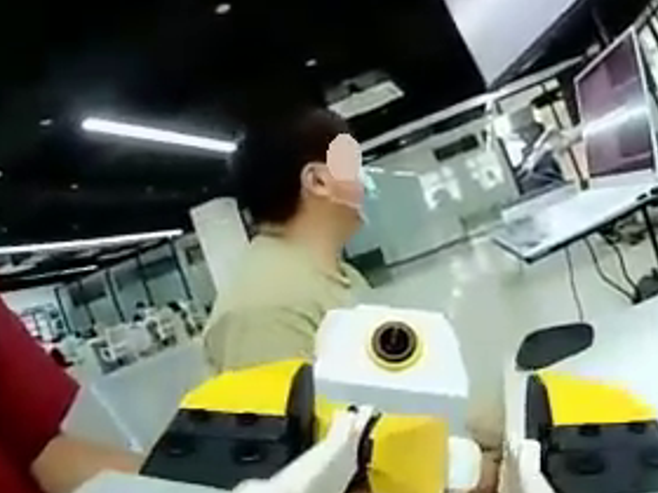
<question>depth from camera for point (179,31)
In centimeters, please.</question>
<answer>291.6</answer>
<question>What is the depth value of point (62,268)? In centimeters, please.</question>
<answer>523.5</answer>
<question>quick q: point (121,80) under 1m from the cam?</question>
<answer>nope</answer>
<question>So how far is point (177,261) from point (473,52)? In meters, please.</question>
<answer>4.682</answer>
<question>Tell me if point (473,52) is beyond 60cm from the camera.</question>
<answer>yep</answer>
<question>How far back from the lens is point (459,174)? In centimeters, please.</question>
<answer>454.1</answer>
